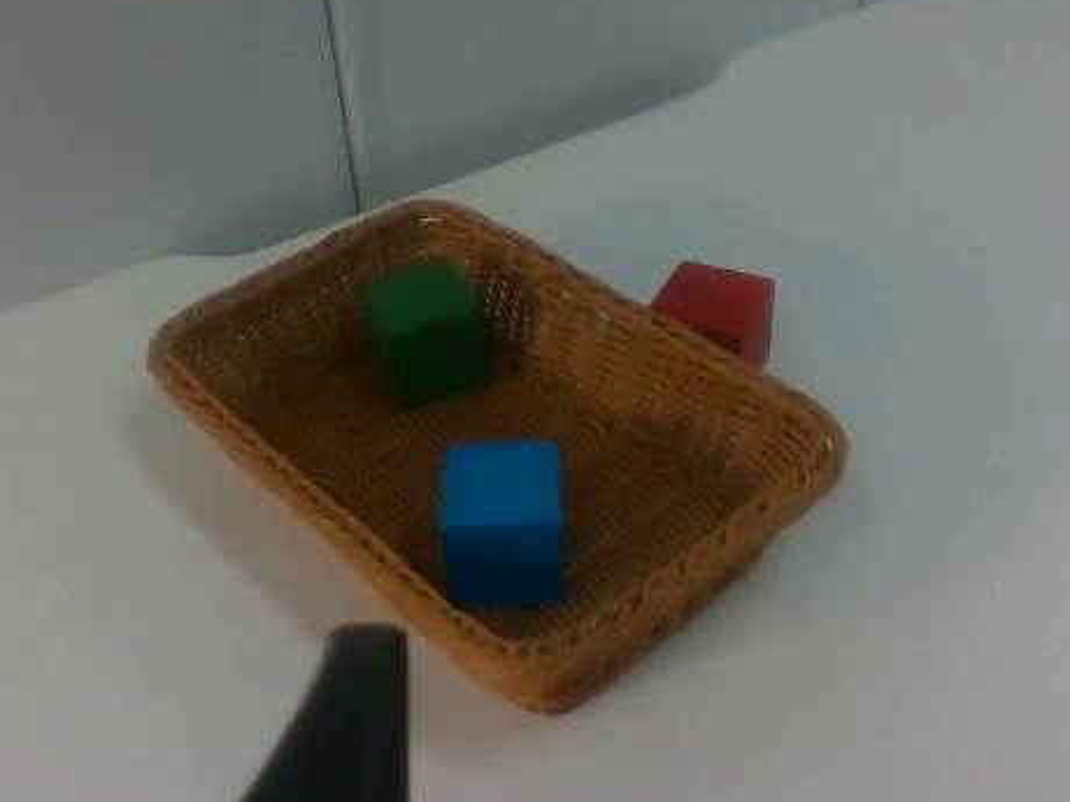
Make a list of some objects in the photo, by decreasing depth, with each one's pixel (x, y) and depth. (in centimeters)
- red cube: [731, 308]; 68.3 cm
- green cube: [429, 326]; 68.2 cm
- brown wicker basket: [685, 459]; 65.2 cm
- blue cube: [501, 505]; 57.6 cm

